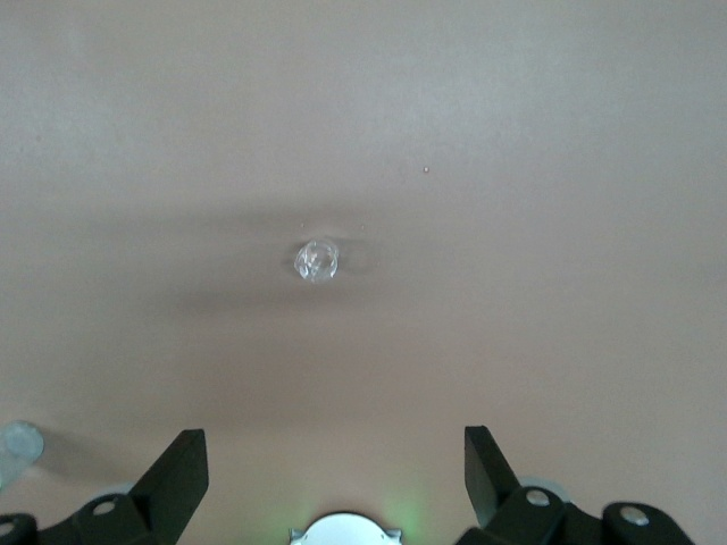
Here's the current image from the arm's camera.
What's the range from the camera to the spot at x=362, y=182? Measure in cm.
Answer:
Approximately 57.8 cm.
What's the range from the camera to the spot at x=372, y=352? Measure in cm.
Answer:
Approximately 64.5 cm.
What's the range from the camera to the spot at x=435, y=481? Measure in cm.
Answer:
Approximately 70.9 cm.
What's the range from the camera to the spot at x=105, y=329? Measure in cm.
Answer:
Approximately 64.0 cm.
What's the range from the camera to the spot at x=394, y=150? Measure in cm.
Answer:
Approximately 56.7 cm.
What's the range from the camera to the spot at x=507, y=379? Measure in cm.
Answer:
Approximately 65.7 cm.
